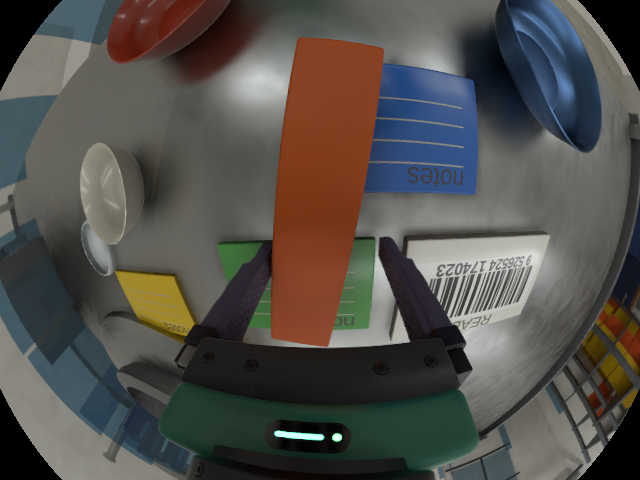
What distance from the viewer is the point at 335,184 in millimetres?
114

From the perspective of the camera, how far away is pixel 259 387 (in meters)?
0.045

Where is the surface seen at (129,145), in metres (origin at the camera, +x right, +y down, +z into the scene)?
(-0.221, -0.109, 0.158)

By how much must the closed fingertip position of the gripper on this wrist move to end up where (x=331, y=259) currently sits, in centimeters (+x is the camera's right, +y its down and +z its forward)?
(0.1, 0.6, -3.6)

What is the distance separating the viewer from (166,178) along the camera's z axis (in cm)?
17.3

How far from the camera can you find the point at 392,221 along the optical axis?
0.590 feet

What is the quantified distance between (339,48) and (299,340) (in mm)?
208

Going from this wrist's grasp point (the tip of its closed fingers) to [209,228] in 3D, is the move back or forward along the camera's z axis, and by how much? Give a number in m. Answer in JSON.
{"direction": "forward", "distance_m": 0.024}

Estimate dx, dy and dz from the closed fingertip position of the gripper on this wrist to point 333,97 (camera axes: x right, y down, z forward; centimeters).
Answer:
(0.1, -8.3, -7.2)

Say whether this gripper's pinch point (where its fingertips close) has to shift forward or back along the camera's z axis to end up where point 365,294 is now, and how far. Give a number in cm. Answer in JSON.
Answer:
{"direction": "forward", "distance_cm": 3.4}

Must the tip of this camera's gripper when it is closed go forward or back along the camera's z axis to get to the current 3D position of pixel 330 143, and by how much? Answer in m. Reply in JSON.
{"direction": "back", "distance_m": 0.062}

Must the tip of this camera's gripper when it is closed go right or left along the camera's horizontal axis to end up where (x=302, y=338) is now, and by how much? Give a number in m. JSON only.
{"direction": "left", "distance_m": 0.021}

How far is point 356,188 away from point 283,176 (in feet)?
0.135

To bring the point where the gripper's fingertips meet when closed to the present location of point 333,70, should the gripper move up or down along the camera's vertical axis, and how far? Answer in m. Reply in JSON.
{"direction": "up", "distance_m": 0.098}

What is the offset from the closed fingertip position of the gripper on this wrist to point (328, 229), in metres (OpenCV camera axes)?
(-0.001, -0.013, -0.043)

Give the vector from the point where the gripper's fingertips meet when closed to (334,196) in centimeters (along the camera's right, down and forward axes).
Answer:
(0.2, -3.1, -5.1)

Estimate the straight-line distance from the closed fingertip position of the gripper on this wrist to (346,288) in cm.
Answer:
5.5

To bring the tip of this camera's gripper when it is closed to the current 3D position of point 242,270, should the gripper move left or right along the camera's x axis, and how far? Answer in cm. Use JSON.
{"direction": "left", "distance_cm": 5.4}

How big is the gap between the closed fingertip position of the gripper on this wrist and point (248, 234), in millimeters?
78
